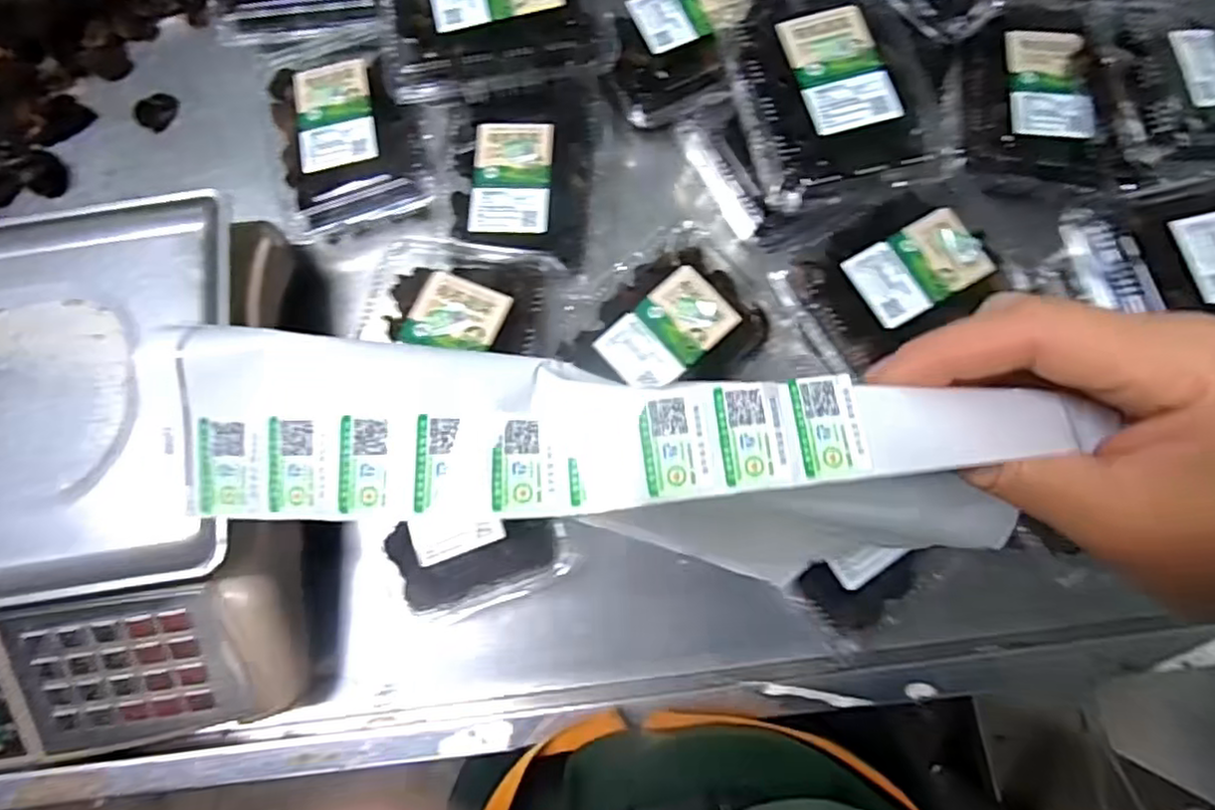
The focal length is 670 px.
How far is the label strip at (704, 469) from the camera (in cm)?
17.5
